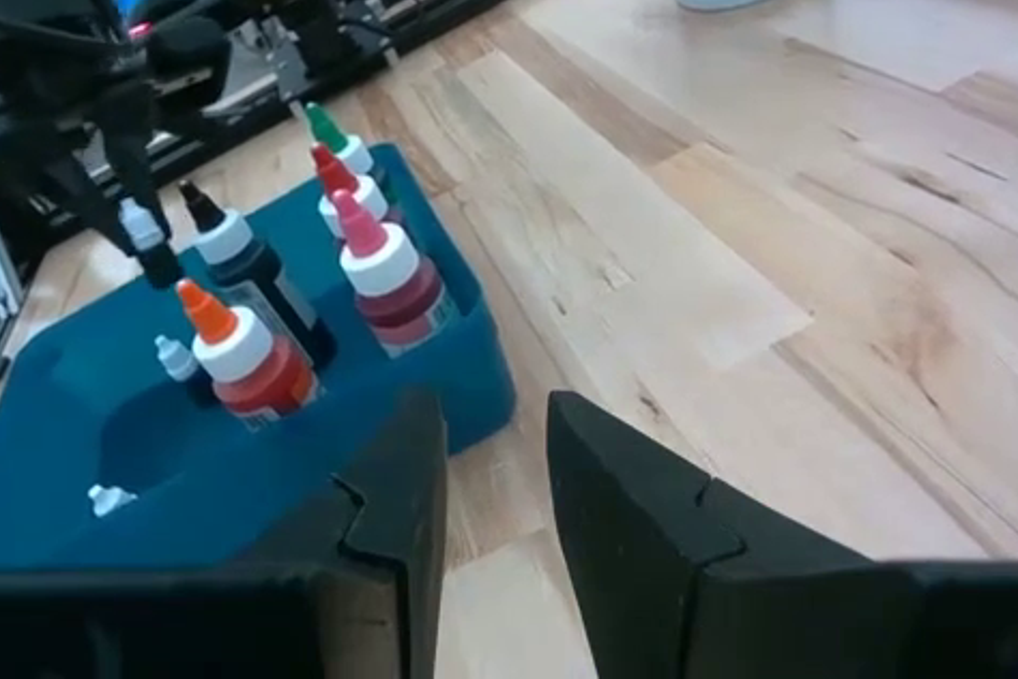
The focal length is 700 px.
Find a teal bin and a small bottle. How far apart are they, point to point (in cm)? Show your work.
Teal bin: at (99, 422), depth ≈ 41.7 cm
Small bottle: at (406, 304), depth ≈ 25.6 cm
Gap across the image ≈ 20.3 cm
Depth gap = 41.7 − 25.6 = 16.1 cm
Straight-line distance = √(gap across the image² + depth gap²) = √(20.3² + 16.1²) = 25.9 cm
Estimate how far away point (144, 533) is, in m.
0.267
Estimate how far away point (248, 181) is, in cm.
62.8
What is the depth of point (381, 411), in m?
0.262
